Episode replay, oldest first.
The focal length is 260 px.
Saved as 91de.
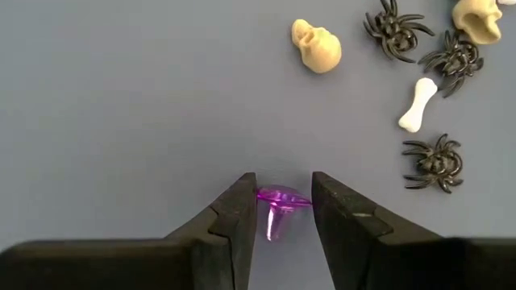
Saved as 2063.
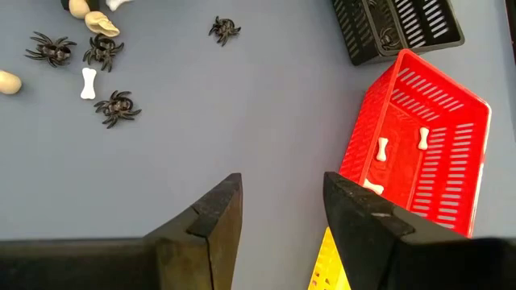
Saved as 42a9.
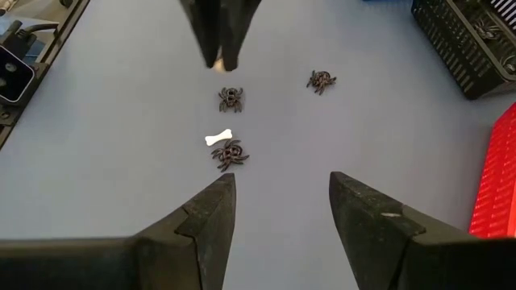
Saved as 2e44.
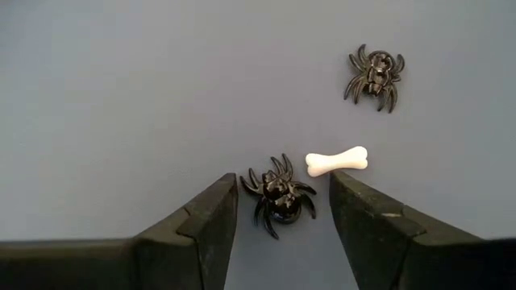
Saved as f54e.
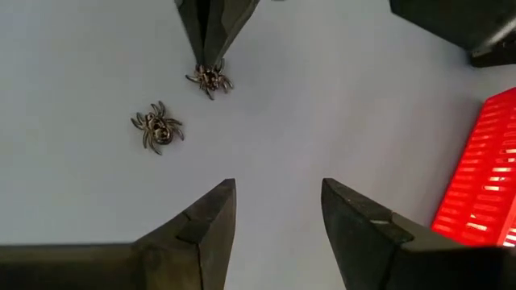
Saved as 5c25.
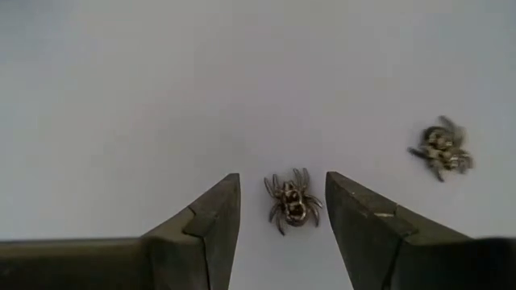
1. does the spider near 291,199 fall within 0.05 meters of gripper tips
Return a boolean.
True
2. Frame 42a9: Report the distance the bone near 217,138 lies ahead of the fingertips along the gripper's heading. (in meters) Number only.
0.136
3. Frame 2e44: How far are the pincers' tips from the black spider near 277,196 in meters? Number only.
0.004
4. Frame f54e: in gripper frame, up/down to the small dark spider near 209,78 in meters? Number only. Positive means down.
-0.035
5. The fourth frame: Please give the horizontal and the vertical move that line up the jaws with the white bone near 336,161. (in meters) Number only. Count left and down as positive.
(-0.022, -0.011)
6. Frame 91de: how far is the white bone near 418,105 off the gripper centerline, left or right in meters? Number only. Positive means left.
-0.062
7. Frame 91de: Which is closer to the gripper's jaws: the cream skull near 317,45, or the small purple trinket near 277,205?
small purple trinket
